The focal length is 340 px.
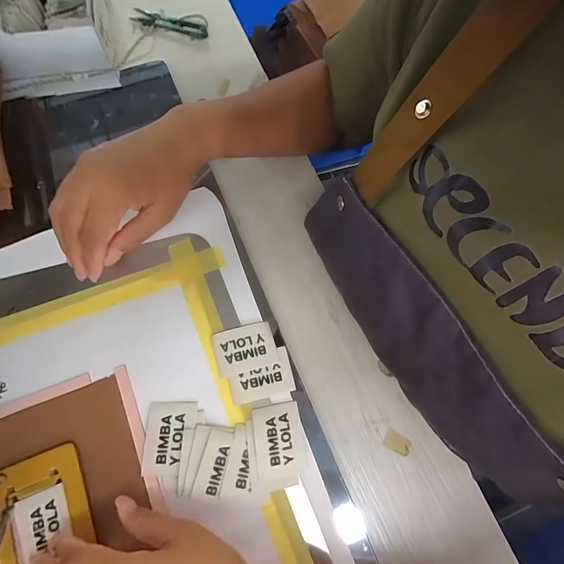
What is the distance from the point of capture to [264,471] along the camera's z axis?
0.284 metres

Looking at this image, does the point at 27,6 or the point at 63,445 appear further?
the point at 27,6

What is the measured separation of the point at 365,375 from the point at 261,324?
4.54 inches

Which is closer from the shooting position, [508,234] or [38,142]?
[508,234]

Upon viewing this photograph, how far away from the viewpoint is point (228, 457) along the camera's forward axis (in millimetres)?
285

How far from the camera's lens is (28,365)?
30.7 centimetres

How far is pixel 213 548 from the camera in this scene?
0.238 m

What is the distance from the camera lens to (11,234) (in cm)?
36.3

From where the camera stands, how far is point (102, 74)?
1.386ft

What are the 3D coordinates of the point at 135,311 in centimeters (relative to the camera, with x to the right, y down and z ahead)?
(-13.9, 2.8, 32.3)

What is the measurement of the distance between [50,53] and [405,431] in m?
0.558

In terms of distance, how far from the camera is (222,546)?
0.241m

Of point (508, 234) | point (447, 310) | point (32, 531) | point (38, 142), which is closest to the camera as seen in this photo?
point (508, 234)

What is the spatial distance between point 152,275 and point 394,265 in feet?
0.745

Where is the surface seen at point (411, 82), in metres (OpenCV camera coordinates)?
(0.081, -0.124, 0.212)

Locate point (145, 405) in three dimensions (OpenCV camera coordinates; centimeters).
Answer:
(-12.1, 10.9, 30.2)

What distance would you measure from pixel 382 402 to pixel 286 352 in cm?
10.8

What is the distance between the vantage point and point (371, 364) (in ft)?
1.117

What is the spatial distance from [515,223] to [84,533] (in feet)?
1.177

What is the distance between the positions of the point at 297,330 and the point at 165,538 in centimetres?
19.4

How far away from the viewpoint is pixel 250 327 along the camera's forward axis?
322 millimetres

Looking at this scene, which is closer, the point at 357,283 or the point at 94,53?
the point at 357,283

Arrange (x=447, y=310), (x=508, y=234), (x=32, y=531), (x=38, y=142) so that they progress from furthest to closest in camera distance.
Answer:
(x=38, y=142), (x=32, y=531), (x=447, y=310), (x=508, y=234)
